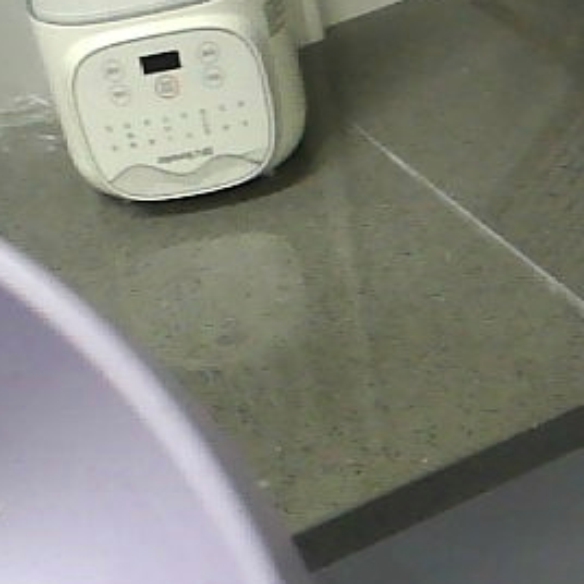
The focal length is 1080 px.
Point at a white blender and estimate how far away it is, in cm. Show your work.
Position in the image: (168, 49)
Opposite edges: (50, 85), (292, 37)
Size in the image = sqrt((292 - 50)^2 + (85 - 37)^2) = 247 px
Actual size ≈ 19.4 cm
Depth = focal length * actual size / size in the image = 1080 * 19.4 / 247 = 84.8 cm
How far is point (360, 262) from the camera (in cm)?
81.5
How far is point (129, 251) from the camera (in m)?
0.877
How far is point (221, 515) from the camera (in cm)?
10.4
